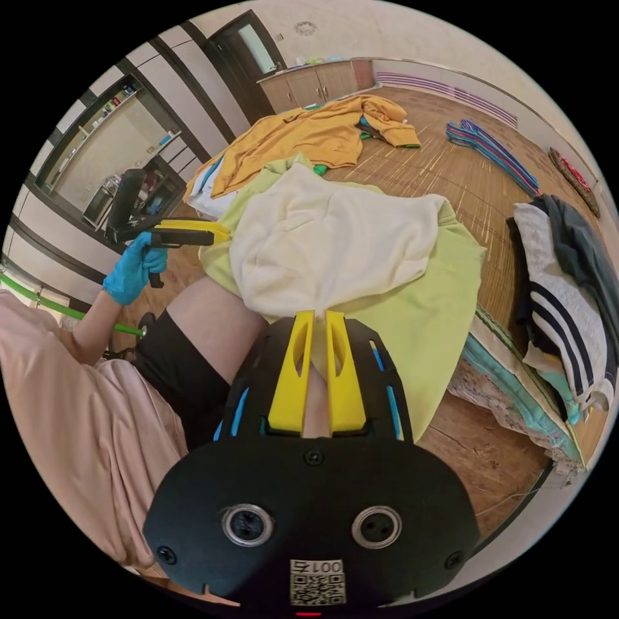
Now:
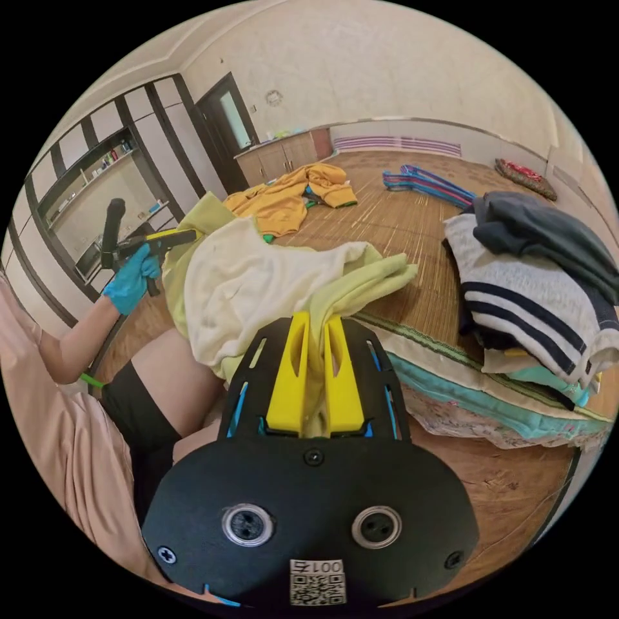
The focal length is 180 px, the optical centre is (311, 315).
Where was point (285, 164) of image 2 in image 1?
[318, 89]
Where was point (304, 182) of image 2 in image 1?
[358, 112]
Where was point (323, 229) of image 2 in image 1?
[386, 169]
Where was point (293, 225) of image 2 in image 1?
[351, 159]
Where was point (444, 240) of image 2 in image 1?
[510, 219]
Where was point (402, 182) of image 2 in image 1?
[466, 138]
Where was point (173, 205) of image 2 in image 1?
[186, 135]
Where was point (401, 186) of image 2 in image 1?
[464, 141]
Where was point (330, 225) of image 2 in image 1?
[394, 167]
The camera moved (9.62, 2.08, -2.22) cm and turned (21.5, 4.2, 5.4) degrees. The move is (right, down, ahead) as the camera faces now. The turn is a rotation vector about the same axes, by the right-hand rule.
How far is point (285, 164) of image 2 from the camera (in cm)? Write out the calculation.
In image 1: (318, 89)
Lens distortion: too large to triangulate
Estimated depth ≈ 167.0 cm
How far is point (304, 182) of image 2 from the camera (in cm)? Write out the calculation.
In image 1: (358, 112)
Lens distortion: too large to triangulate
Estimated depth ≈ 61.1 cm
